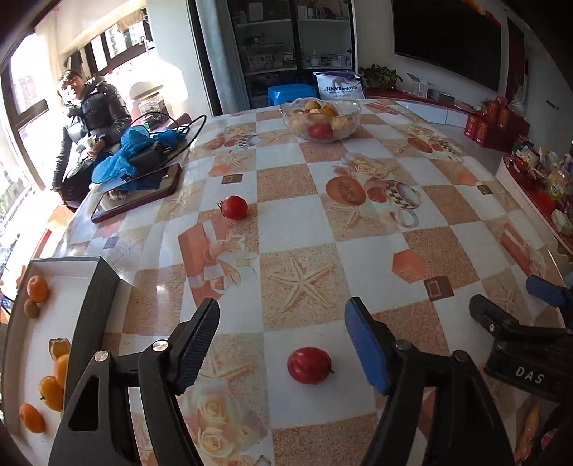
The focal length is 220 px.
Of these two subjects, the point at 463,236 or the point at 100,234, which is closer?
the point at 463,236

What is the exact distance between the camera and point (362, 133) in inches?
12.35

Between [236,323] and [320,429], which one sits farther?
[236,323]

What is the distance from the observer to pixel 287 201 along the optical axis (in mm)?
216

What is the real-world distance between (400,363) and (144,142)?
418 millimetres

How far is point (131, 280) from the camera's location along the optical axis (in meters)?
0.174

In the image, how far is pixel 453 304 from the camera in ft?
0.417

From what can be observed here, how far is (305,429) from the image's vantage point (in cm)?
9.3

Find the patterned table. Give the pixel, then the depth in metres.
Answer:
(297,229), 0.191 metres

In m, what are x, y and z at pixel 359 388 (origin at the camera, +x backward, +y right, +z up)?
(-0.106, 0.047, -0.086)

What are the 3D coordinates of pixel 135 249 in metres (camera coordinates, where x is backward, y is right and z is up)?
(-0.200, -0.157, -0.005)

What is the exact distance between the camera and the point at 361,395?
10.2 cm

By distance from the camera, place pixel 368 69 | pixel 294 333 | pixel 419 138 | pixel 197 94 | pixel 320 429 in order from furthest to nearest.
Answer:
pixel 368 69 → pixel 197 94 → pixel 419 138 → pixel 294 333 → pixel 320 429

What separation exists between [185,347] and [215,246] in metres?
0.125

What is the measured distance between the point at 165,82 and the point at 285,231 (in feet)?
5.044

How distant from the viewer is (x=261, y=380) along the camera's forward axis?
11.6 cm

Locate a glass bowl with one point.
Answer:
(320, 119)

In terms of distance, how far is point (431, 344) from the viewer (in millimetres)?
113

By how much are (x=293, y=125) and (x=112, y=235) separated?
28.7 centimetres

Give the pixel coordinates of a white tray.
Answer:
[21,358]
